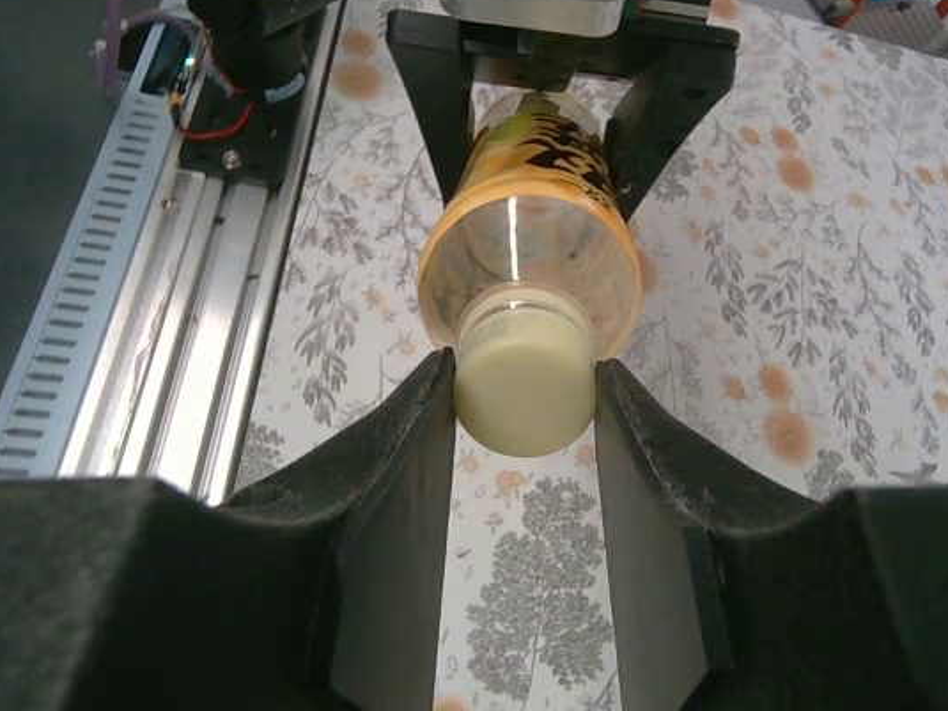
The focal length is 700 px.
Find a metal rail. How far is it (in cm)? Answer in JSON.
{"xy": [162, 268], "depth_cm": 44.9}
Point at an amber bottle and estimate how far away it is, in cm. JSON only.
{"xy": [528, 243], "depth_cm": 17.3}
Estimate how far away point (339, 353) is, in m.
0.456
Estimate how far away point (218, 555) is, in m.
0.044
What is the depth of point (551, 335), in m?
0.141
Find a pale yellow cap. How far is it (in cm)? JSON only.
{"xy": [523, 380], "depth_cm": 14.0}
